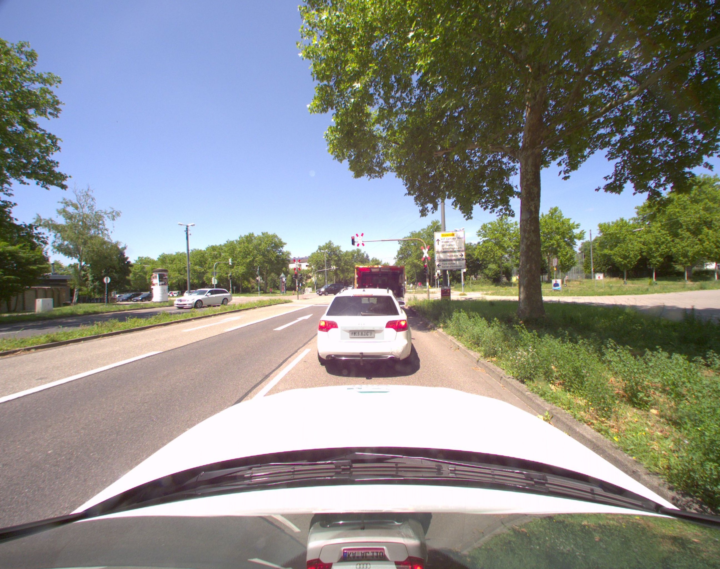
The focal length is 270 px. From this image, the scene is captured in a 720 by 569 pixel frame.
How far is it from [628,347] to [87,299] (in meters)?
65.9

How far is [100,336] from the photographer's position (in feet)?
28.0

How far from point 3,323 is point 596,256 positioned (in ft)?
265

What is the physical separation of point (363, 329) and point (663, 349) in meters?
5.63

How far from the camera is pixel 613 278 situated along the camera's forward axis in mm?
45894

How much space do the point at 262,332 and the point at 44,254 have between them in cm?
2983

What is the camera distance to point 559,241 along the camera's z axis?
4625 centimetres

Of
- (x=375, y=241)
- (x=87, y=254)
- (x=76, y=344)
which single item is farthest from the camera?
(x=87, y=254)

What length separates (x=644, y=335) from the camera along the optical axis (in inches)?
227

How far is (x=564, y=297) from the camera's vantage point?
19398 mm

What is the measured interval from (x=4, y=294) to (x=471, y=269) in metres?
68.4

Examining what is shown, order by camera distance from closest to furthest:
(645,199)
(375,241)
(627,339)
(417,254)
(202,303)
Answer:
(627,339) < (645,199) < (202,303) < (375,241) < (417,254)

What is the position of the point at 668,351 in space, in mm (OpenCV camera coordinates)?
(5579, 1239, 4959)

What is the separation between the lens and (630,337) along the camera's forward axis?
5976mm

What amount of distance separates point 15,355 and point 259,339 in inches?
216

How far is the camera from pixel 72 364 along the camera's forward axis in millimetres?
5445

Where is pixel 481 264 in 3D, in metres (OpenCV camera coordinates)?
(26.74, -4.13, 61.96)

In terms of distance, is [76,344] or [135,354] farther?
[76,344]

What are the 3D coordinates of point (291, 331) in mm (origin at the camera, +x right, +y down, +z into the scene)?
(-2431, 1588, 8868)

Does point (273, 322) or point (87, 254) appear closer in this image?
point (273, 322)

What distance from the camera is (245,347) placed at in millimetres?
6703

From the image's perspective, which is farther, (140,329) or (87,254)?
(87,254)

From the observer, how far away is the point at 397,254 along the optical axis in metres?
68.9
